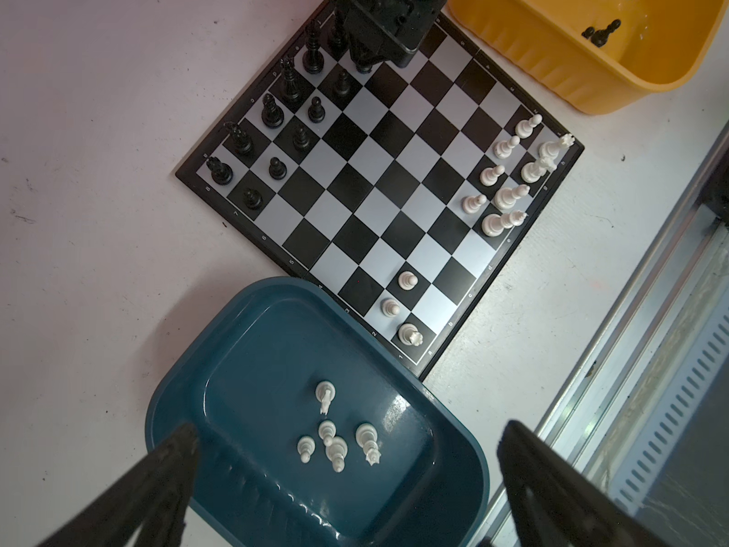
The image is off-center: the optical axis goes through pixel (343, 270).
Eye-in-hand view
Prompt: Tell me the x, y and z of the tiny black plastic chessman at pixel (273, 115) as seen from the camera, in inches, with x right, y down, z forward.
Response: (-2.6, -5.0, 10.7)

